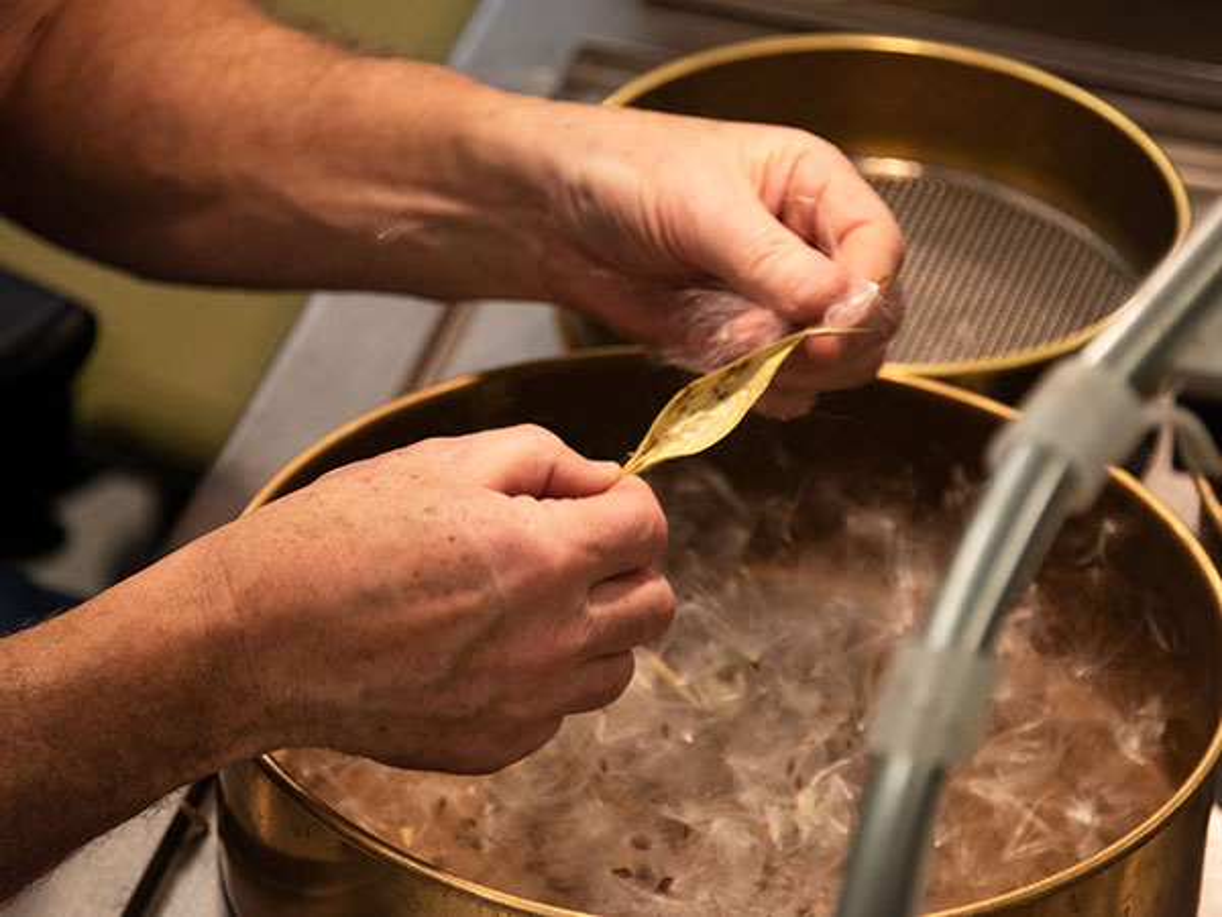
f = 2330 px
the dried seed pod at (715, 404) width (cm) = 1.8
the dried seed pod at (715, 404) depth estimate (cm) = 70.2
